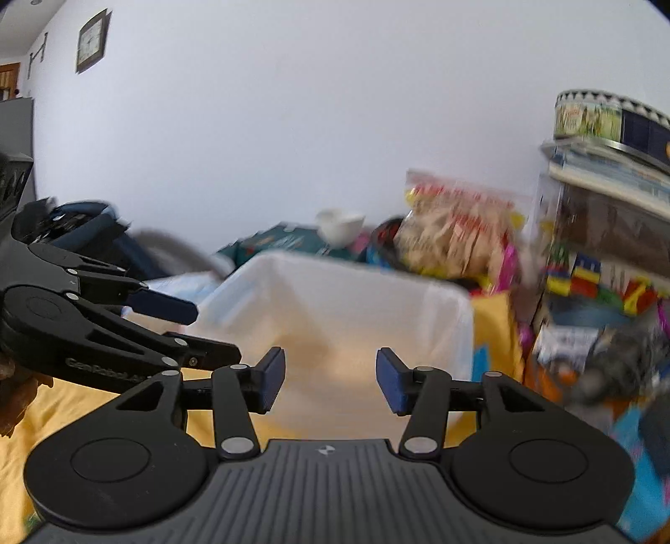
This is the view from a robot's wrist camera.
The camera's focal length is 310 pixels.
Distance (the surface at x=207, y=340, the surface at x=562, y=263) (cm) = 48.7
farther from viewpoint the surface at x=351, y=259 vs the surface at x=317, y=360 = surface at x=351, y=259
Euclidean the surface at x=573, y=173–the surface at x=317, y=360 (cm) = 42.5
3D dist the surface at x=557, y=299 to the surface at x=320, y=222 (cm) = 45.1
